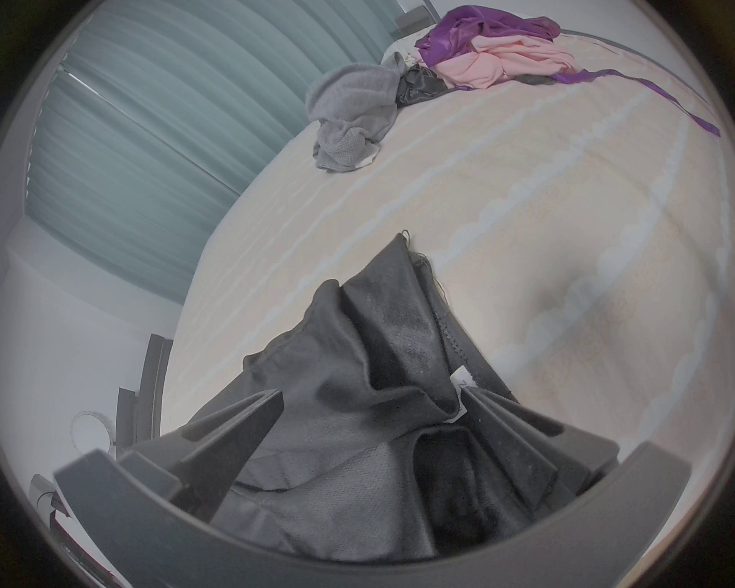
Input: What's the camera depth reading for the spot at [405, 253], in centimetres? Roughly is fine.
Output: 12 cm
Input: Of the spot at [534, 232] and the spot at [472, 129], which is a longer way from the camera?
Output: the spot at [472, 129]
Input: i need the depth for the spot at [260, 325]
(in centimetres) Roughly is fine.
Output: 22 cm
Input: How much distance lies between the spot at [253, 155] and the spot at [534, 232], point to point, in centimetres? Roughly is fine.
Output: 160 cm
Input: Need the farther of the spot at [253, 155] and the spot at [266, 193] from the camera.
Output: the spot at [253, 155]
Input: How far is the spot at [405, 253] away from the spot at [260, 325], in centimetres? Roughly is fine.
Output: 19 cm
